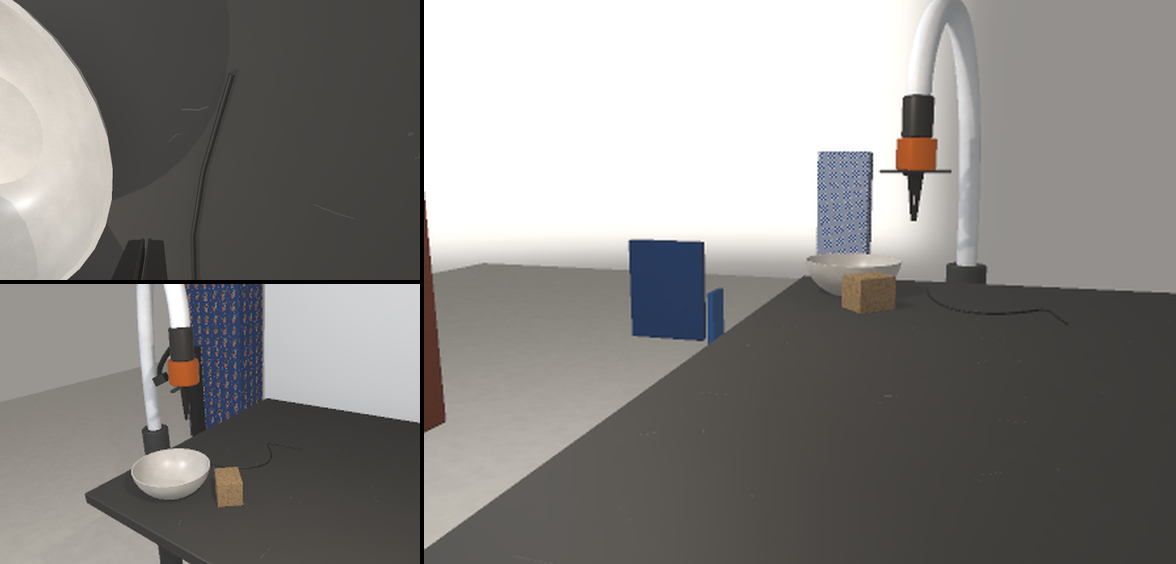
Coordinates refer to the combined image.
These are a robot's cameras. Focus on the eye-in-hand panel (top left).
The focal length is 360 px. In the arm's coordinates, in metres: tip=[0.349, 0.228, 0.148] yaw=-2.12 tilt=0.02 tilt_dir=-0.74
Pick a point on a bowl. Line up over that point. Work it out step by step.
Bowl: at (16, 159)
Spot straight below the gripper: (165, 122)
Offset right in the image ≈ -0.098 m
Offset up in the image ≈ -0.025 m
Image right, in the arm's axes = (cos(yaw), sin(yaw)) = (cos(-2.12), sin(-2.12)) = (-0.522, -0.853)
Image up, in the arm's axes = (-sin(yaw), cos(yaw)) = (0.853, -0.522)
Move = offset right · image right + offset up · image up = -0.098 · (-0.522, -0.853) + (-0.025) · (0.853, -0.522) = (0.030, 0.097) m
Goal = tip + move = (0.349, 0.228) + (0.030, 0.097) = (0.379, 0.325) m
Length of the move = √(0.030² + 0.097²) = 0.102 m
Lined up to begin with (within 0.02 m)? 0.102 ≥ 0.02, so no
